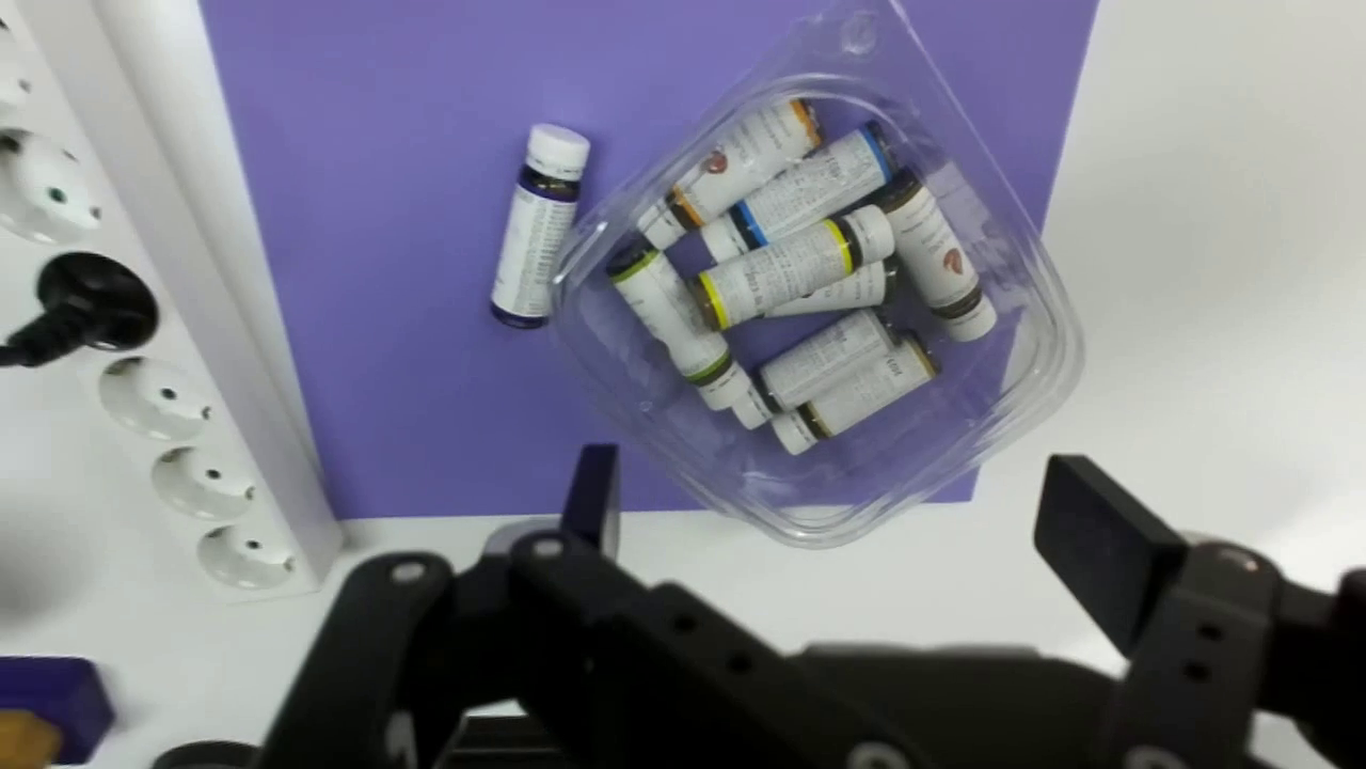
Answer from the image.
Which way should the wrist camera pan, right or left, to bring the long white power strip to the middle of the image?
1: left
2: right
1: left

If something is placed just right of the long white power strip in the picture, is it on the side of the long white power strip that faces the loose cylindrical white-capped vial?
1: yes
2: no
1: yes

